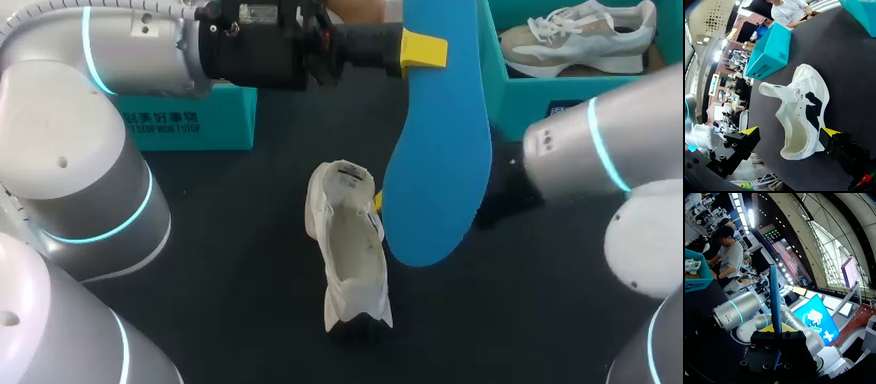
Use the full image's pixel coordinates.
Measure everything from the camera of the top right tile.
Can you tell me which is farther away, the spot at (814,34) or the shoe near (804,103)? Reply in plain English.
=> The farther one is the spot at (814,34).
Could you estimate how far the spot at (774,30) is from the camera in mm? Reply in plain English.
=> That's 377 millimeters.
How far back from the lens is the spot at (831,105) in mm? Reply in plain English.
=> 202 millimeters or so.
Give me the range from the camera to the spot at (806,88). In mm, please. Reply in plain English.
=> Roughly 206 millimeters from the viewpoint.
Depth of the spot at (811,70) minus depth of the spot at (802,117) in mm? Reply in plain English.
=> 62 millimeters, approximately.
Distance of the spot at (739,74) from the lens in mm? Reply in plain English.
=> Approximately 4124 millimeters.
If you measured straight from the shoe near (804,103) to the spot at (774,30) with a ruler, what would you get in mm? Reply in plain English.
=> Roughly 447 millimeters in a straight line.
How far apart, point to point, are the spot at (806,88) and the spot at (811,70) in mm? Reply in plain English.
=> roughly 61 millimeters
